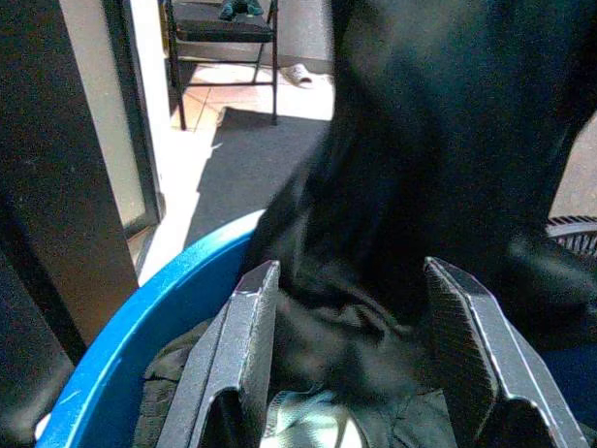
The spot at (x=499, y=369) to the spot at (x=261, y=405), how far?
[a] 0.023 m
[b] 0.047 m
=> [b]
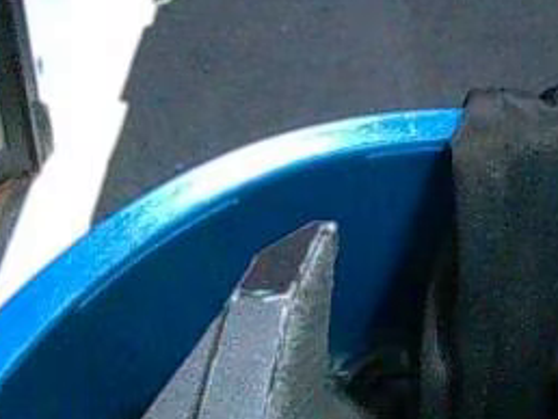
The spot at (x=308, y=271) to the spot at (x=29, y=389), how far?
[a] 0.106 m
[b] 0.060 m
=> [a]
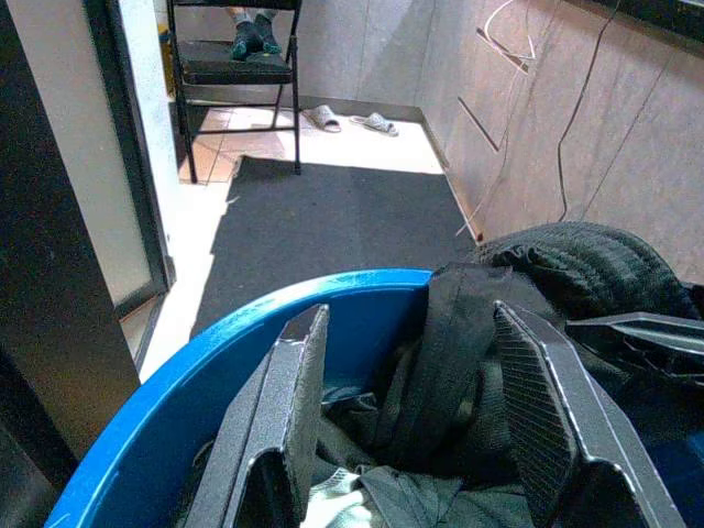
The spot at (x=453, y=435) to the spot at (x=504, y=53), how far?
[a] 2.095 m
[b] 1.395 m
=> [b]
